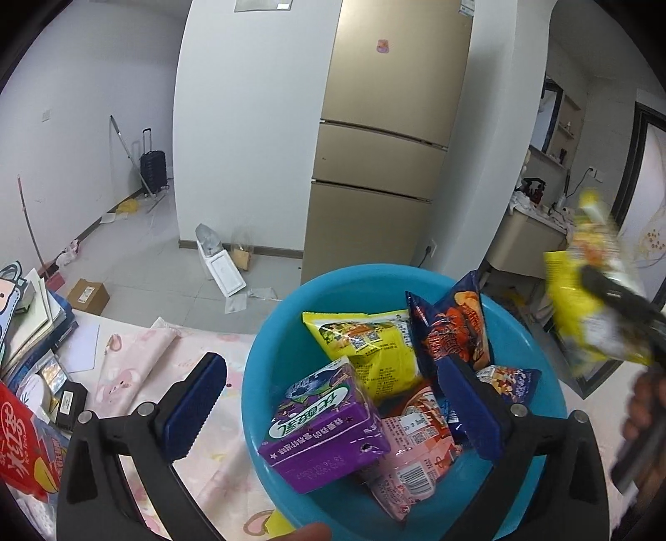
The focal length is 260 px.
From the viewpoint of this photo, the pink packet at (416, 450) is 15.8 centimetres away.
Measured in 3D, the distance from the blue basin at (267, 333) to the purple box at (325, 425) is 11.4 centimetres.
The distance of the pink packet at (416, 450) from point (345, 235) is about 101.2 centimetres.
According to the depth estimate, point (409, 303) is 28.6 centimetres from the camera.
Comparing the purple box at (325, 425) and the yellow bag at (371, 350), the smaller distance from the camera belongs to the purple box.
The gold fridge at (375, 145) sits 87.3 centimetres from the camera.
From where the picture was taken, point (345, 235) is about 111.4 centimetres away.
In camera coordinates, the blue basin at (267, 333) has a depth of 21.3 centimetres.
